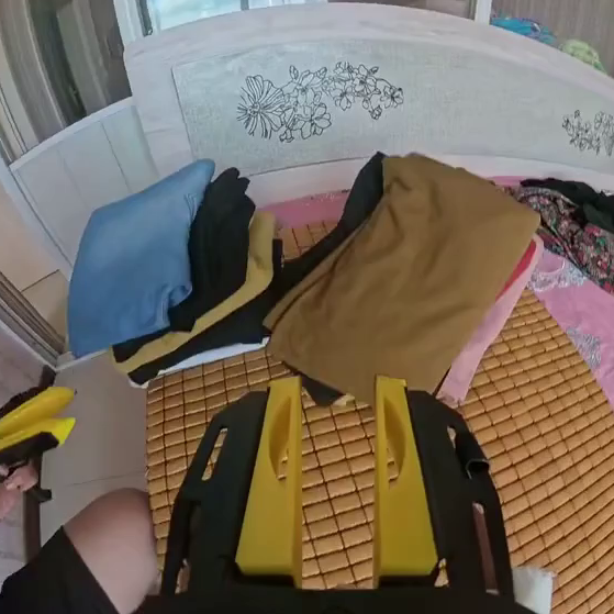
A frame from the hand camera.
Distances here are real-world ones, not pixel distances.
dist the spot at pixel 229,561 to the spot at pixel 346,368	21.0 cm
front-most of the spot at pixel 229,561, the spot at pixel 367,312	the spot at pixel 229,561
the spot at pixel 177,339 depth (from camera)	32.2 cm
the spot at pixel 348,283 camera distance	25.4 cm
